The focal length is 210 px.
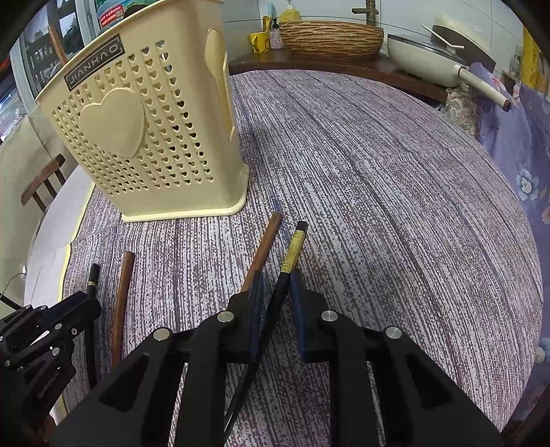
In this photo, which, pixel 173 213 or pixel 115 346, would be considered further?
pixel 173 213

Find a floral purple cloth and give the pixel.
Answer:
(515, 137)

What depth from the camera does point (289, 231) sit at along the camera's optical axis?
0.496 ft

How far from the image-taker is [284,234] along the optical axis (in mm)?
150

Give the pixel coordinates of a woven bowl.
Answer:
(329,37)

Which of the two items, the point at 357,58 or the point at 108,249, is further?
the point at 357,58

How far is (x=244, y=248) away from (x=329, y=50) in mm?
669

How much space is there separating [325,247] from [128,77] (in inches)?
6.29

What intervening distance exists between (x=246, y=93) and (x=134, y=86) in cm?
31.0

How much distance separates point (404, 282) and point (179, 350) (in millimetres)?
133

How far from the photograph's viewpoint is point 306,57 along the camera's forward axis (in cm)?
53.8

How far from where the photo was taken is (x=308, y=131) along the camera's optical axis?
0.225 meters

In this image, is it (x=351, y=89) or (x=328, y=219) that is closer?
(x=328, y=219)

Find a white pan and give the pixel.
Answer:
(426,58)

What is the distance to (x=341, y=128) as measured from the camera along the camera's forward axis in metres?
0.232

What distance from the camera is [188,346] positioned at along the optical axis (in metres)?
0.063

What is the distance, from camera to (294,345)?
10.5cm

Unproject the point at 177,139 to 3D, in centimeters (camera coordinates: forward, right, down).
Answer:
(10.8, -5.8, -4.9)

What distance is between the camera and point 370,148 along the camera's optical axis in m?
0.203

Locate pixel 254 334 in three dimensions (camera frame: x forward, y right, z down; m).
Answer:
(0.071, -0.008, 0.042)

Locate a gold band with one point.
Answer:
(292,250)
